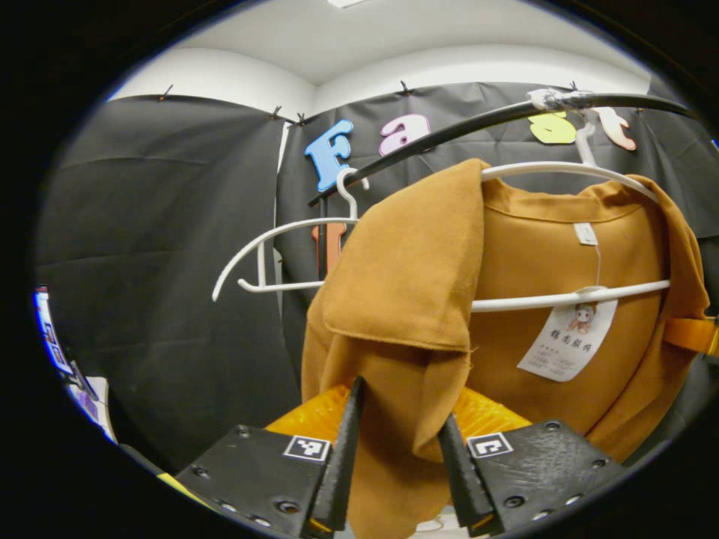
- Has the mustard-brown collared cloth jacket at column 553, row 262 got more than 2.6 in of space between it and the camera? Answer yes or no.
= yes
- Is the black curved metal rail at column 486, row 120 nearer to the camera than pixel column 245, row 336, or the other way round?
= black curved metal rail at column 486, row 120
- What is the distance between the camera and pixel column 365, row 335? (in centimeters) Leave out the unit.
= 9.7
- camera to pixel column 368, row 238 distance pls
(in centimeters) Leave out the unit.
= 12.0
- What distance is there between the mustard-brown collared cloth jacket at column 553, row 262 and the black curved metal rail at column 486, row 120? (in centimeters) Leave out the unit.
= 15.1
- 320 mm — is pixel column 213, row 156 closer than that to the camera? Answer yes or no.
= no
